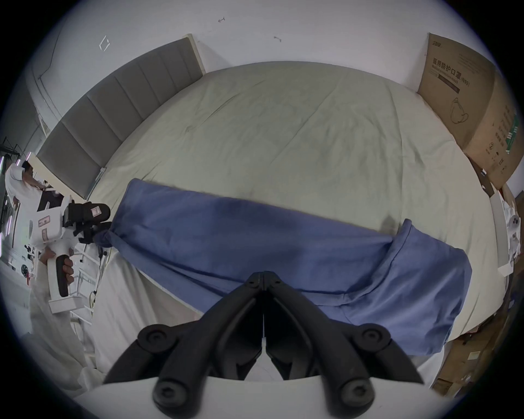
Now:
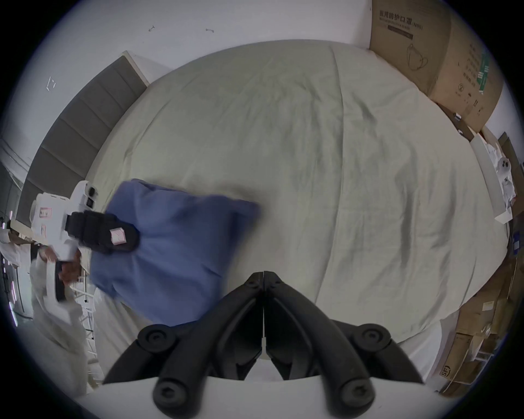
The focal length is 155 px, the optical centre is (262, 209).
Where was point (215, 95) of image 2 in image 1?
[291, 105]
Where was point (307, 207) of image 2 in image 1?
[376, 226]
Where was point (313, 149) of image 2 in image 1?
[382, 180]
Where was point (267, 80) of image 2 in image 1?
[339, 105]
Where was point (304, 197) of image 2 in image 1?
[374, 217]
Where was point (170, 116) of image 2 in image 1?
[241, 109]
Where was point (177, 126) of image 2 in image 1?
[253, 121]
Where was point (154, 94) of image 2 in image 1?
[216, 84]
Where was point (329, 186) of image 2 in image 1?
[392, 212]
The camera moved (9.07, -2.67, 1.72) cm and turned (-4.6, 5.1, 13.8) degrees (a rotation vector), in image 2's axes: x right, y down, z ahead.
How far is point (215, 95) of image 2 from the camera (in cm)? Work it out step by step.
In image 1: (291, 105)
Lens distortion: too large to triangulate
Depth: about 30.1 cm
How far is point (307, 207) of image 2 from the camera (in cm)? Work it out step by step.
In image 1: (376, 226)
Lens distortion: too large to triangulate
Depth: about 17.4 cm
